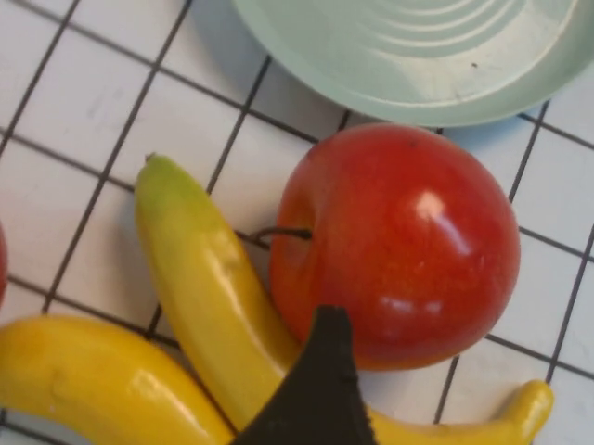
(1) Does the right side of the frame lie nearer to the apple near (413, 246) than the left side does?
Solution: Yes.
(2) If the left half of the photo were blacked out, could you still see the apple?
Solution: Yes.
